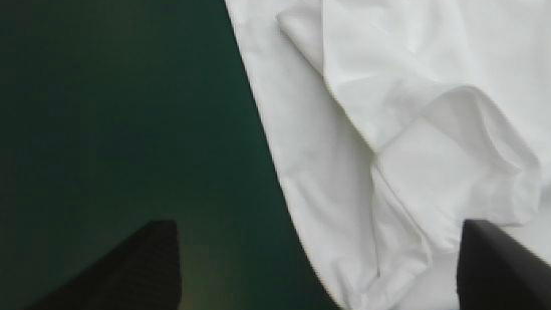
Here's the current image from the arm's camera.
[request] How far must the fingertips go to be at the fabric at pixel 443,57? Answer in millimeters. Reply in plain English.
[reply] Straight-line range from the fingertips to the fabric at pixel 443,57: 257 mm.
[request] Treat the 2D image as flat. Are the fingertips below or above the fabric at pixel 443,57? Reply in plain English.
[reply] The fingertips appear below the fabric at pixel 443,57 in the 2D image.
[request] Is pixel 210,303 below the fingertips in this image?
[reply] Yes.
